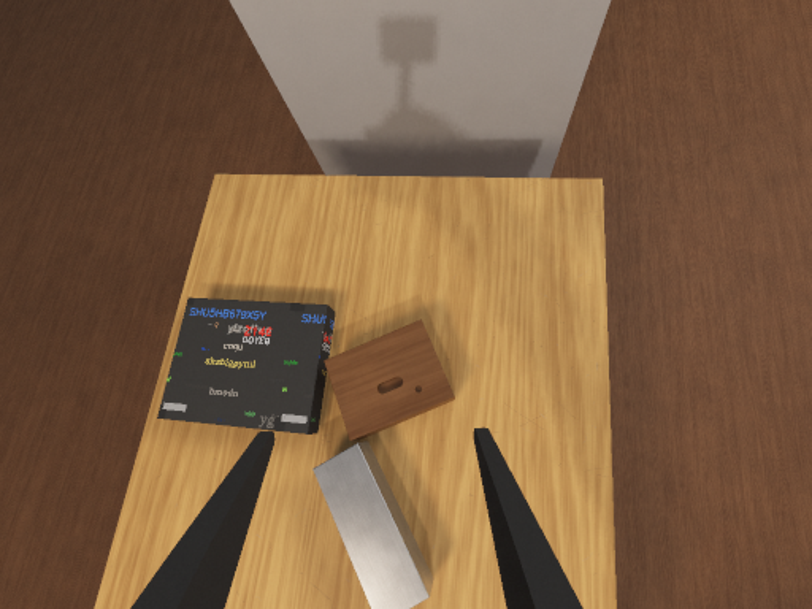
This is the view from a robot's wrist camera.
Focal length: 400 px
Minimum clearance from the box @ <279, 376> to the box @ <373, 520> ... 3 cm
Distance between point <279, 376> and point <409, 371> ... 14 cm
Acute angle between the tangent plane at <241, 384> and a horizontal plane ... 0°
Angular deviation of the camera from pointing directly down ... 19°
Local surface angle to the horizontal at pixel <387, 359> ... 0°
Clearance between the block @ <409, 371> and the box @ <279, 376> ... 1 cm
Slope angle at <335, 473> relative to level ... 0°
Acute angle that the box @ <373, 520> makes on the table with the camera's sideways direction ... 61°
